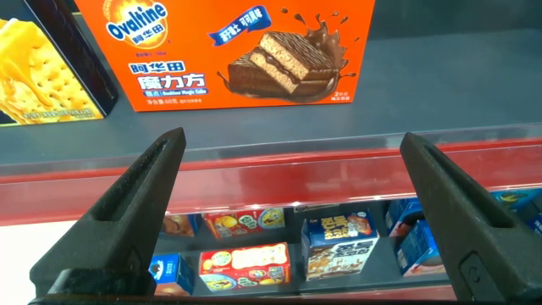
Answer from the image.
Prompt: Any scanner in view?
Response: No

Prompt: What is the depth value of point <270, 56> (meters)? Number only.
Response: 0.178

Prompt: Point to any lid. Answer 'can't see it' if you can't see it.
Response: can't see it

